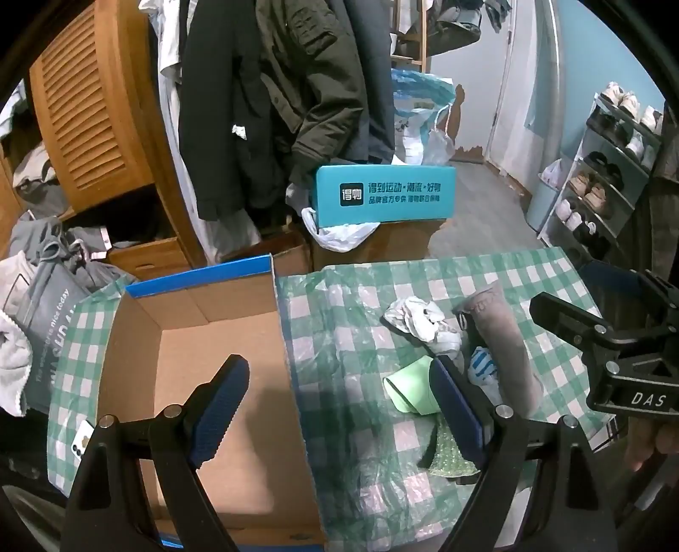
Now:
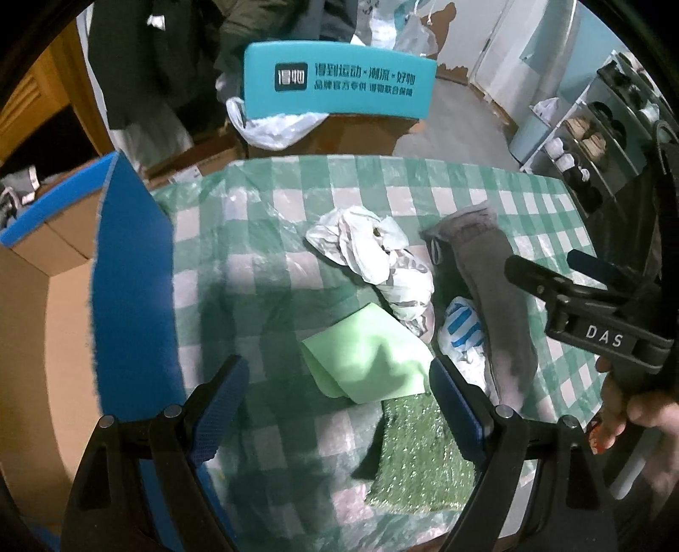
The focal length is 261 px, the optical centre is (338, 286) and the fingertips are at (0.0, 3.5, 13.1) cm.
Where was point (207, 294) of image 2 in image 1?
[322, 351]
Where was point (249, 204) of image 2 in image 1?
[344, 296]
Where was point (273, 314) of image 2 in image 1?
[367, 363]
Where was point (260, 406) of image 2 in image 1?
[360, 416]
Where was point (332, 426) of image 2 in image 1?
[404, 431]
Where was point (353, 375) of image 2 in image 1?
[417, 397]
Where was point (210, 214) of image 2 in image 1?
[317, 301]
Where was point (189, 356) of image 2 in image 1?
[309, 389]
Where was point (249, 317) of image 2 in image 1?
[352, 365]
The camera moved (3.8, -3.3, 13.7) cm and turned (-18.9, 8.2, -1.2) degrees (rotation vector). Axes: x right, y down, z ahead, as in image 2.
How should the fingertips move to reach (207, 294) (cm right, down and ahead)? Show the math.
Match in image 1: (322, 351)
Lens distortion: too large to triangulate
Estimated depth: about 19.4 cm
Right of the camera: about -10.6 cm
Down from the camera: about 0.7 cm
Offset = (right, down, depth) - fingertips = (-10.6, 0.7, 19.4) - (0.0, 3.5, 13.1) = (-10.6, -2.8, 6.3) cm
Between the fingers? no
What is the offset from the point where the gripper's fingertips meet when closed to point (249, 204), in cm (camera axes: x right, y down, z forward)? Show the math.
Match in image 1: (344, 296)
Lens distortion: too large to triangulate
Estimated depth: about 22.1 cm
Right of the camera: about -8.1 cm
Down from the camera: about -7.4 cm
Offset = (right, down, depth) - fingertips = (-8.1, -7.4, 22.1) - (0.0, 3.5, 13.1) = (-8.1, -10.9, 9.0) cm
Between the fingers? no
